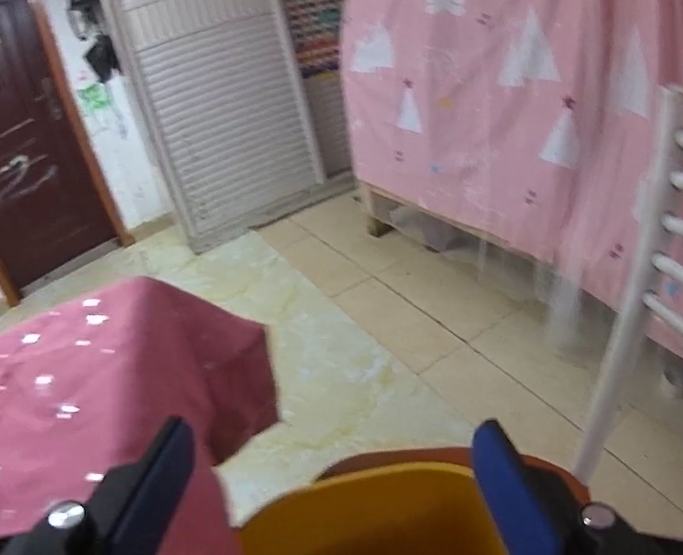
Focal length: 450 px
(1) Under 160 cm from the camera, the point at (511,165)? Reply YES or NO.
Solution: YES
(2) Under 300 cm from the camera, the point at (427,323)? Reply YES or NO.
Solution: YES
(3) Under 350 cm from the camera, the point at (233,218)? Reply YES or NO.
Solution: YES
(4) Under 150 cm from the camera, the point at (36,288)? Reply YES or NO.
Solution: NO
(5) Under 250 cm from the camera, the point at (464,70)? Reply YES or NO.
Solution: YES
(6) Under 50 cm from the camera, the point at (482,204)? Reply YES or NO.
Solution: NO
